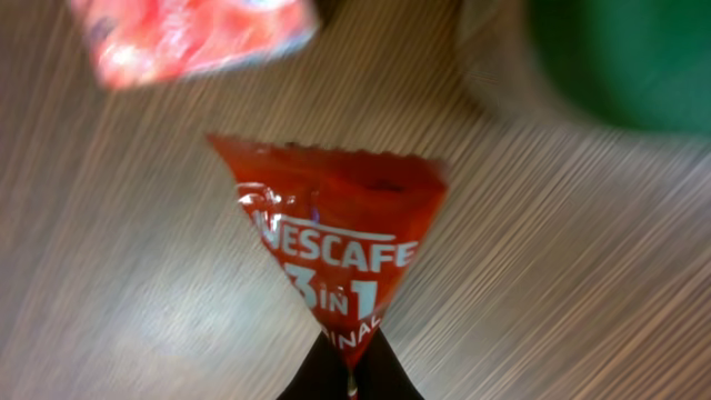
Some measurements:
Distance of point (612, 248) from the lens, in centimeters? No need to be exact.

16 cm

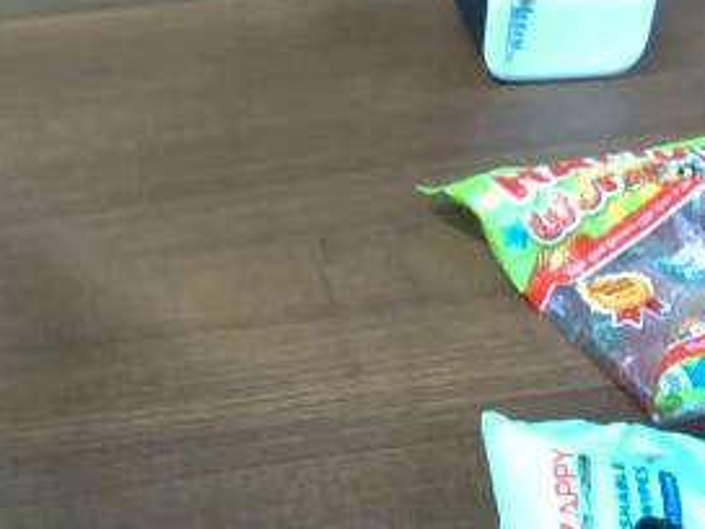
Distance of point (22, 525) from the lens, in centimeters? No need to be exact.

26 cm

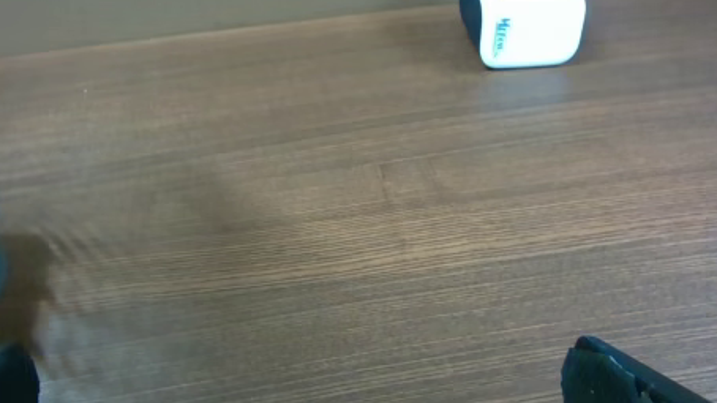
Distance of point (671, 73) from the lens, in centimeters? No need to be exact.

47 cm

